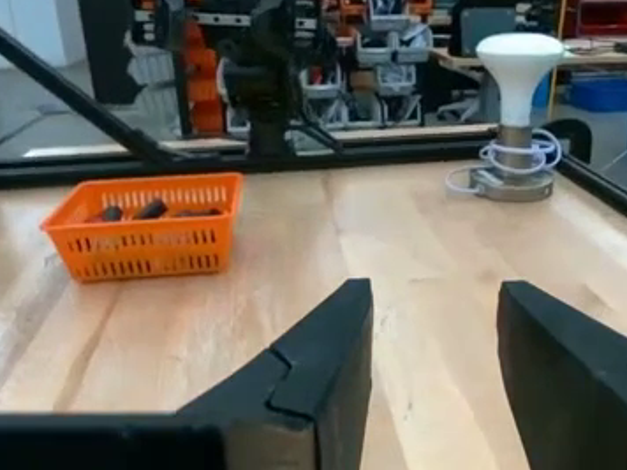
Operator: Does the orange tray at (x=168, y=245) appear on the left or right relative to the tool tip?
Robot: Left
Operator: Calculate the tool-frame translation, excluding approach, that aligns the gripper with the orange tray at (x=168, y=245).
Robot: Left: 182 mm, down: 143 mm
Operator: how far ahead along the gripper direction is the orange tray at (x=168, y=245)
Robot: About 326 mm
